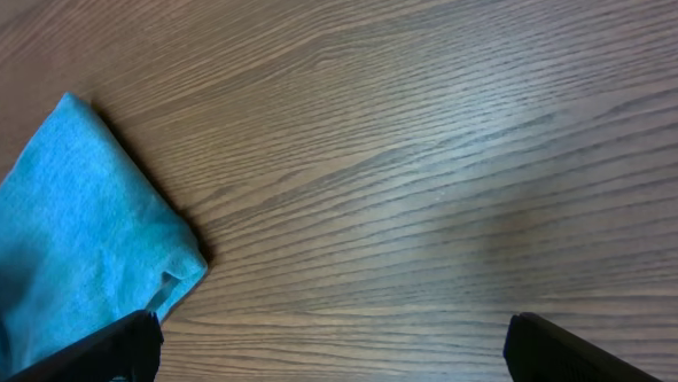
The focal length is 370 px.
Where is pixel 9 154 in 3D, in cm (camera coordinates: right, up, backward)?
(-41.7, 4.6, -46.0)

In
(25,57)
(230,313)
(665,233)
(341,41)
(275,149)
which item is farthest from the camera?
(25,57)

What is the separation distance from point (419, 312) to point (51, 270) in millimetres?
366

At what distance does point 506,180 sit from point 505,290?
0.253 ft

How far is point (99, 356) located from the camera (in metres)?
0.07

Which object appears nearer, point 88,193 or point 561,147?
point 561,147

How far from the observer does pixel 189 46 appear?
1.145 feet

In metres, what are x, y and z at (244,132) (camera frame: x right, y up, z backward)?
(-0.084, 0.052, -0.331)

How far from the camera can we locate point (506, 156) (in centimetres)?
25.7

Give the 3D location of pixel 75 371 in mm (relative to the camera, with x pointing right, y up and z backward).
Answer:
(-46, -32, -64)

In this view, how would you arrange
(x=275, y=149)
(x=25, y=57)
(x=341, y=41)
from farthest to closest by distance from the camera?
(x=25, y=57) → (x=275, y=149) → (x=341, y=41)

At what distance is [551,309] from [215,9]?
365 mm

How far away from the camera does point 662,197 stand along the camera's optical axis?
22.7cm

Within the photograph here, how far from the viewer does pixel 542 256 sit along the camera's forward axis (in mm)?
251

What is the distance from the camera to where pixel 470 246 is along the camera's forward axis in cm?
26.8

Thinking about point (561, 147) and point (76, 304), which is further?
point (76, 304)

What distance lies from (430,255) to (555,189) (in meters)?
0.10

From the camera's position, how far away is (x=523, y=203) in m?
0.25

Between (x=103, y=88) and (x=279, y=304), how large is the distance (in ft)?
0.97

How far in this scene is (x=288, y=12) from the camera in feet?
1.02

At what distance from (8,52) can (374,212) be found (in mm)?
499

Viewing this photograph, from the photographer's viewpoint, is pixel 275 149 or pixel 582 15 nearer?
pixel 582 15

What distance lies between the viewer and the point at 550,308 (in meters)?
0.25
